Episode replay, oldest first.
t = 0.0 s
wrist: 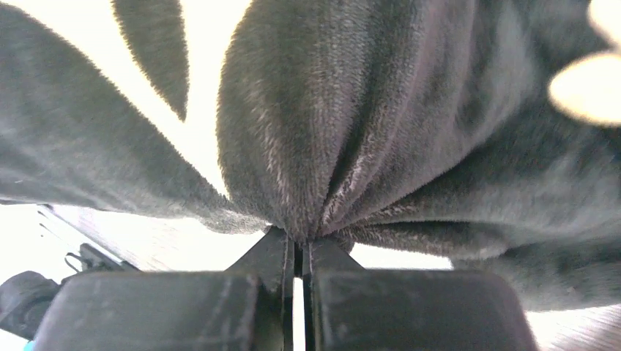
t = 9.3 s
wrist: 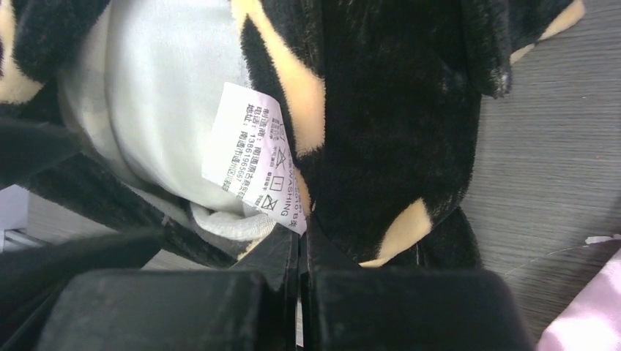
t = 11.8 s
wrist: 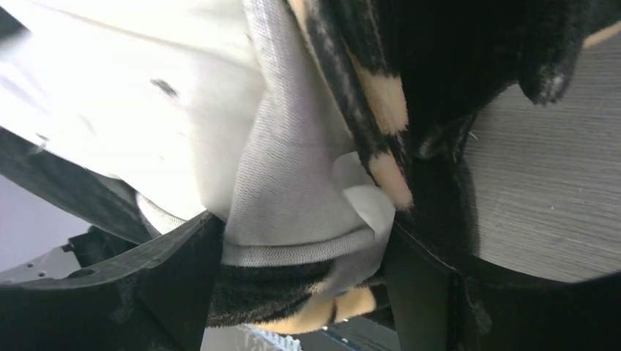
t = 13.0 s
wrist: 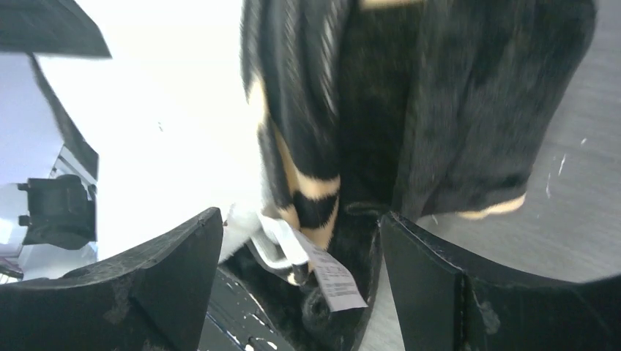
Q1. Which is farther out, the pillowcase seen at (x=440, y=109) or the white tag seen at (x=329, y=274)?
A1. The white tag

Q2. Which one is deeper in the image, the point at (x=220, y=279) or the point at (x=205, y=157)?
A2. The point at (x=220, y=279)

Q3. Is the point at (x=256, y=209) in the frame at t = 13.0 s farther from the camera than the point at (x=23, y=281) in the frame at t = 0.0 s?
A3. No

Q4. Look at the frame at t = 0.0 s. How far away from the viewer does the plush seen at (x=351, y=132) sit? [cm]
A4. Roughly 9.2 cm

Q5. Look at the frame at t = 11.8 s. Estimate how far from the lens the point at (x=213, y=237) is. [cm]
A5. Roughly 12.8 cm

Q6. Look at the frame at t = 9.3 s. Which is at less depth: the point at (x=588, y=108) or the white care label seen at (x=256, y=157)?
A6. The white care label seen at (x=256, y=157)

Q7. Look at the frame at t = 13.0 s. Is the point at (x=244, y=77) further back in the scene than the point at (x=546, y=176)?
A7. No

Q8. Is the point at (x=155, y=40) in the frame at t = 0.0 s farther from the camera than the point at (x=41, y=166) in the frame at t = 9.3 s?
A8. No

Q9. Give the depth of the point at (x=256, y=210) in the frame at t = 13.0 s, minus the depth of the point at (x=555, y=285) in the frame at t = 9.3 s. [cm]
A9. -3.0 cm

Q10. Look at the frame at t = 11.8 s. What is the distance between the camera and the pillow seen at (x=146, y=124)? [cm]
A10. Roughly 12.3 cm

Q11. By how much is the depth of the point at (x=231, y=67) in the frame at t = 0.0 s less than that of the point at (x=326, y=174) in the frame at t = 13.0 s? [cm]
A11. 7.2 cm

